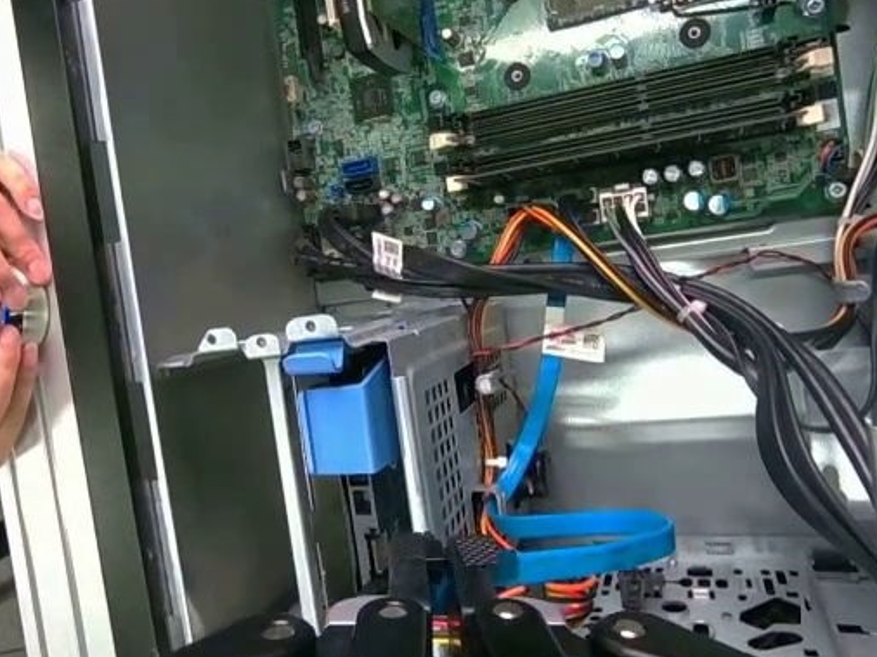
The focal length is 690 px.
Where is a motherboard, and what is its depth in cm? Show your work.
Position in the image: (578, 45)
Edge pixels: (283, 68), (836, 68)
Size in pixels = 836 - 283 = 553 px
Physical size: about 25.1 cm
Depth = focal length * physical size / size in pixels = 690 * 25.1 / 553 = 31.3 cm
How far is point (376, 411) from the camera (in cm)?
20.6
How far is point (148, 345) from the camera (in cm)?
22.0
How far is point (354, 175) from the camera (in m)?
0.346
